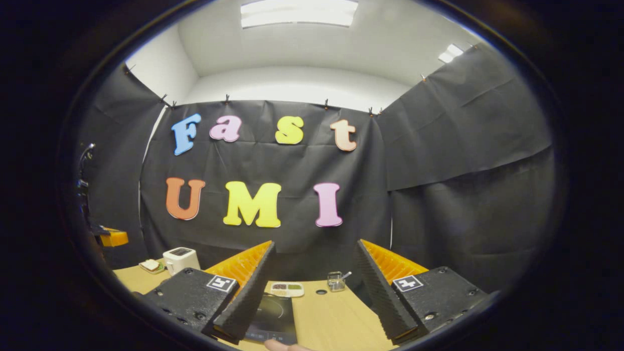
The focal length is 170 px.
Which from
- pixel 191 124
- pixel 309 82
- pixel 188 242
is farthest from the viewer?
pixel 309 82

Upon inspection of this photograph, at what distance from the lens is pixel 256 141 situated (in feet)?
3.514

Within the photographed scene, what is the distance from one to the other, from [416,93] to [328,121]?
73.3 cm

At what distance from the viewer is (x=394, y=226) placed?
906 mm

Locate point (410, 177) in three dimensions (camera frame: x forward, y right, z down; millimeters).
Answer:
(831, 586, 8)

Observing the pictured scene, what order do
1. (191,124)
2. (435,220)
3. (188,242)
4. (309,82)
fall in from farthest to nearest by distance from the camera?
1. (309,82)
2. (191,124)
3. (188,242)
4. (435,220)

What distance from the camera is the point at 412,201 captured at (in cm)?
79.9

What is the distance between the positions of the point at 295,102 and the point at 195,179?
1040mm

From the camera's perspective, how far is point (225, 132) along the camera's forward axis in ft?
3.337

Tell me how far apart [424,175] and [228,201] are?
117.7 cm

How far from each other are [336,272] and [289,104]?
4.554 ft

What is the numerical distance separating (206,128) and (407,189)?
1.488 metres

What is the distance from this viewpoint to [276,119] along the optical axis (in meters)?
1.155

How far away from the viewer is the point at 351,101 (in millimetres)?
1404

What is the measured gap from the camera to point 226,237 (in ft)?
2.742

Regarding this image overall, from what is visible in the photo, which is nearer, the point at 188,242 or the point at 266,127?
the point at 188,242

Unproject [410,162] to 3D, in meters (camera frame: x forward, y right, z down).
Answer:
(0.847, 0.595, -0.092)

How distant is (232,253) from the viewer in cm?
80.5

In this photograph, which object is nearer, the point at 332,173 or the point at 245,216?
the point at 245,216

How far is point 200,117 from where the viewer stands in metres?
1.007

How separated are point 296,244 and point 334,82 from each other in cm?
206.5

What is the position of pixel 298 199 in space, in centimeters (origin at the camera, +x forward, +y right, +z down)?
(99.2, -8.6, 16.8)
